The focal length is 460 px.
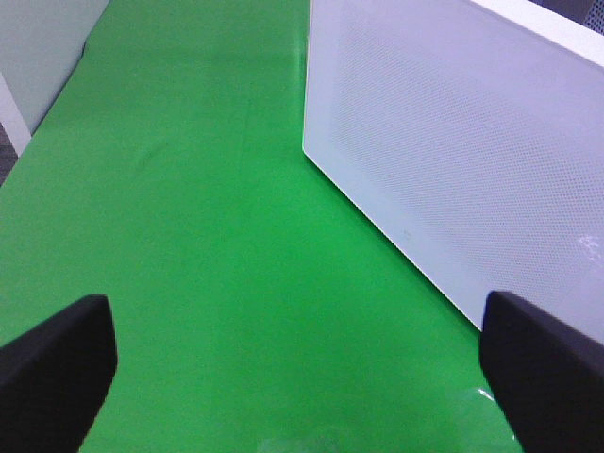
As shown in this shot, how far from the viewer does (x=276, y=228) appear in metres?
0.457

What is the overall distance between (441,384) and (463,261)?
0.310 feet

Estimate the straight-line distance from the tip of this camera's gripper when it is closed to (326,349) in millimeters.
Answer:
265

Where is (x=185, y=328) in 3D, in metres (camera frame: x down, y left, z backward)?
(0.101, 0.094, -0.382)

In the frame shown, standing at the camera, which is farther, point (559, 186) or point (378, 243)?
point (378, 243)

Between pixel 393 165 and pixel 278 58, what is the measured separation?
351 millimetres

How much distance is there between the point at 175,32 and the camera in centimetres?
72.5

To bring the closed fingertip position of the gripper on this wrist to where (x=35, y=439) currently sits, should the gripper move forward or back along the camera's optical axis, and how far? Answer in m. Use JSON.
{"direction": "back", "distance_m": 0.035}

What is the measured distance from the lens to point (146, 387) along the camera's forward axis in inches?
13.77

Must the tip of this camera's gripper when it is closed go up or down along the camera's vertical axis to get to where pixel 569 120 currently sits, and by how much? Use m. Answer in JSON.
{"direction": "up", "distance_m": 0.078}

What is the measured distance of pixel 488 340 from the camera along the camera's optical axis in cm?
11.8

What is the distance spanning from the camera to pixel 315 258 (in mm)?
433

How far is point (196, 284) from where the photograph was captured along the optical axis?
411mm

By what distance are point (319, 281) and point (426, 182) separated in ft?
0.419

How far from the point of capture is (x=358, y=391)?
13.76 inches

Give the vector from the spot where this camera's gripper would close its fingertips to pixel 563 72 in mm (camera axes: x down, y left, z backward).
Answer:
(-102, -139, -127)

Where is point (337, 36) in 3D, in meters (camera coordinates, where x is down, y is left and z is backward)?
(-0.144, -0.032, -0.398)

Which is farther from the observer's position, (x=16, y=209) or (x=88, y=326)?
(x=16, y=209)

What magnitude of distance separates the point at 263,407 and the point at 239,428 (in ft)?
0.073

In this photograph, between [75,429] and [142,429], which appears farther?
[142,429]

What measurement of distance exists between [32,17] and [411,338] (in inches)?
22.51

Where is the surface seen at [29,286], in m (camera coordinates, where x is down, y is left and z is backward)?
(0.070, 0.235, -0.408)

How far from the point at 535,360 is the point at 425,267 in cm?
32.2

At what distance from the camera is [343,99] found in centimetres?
42.9

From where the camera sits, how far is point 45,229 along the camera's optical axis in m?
0.452

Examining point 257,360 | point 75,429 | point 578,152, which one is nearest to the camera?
point 75,429

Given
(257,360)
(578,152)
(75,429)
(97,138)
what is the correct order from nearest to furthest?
(75,429) < (578,152) < (257,360) < (97,138)
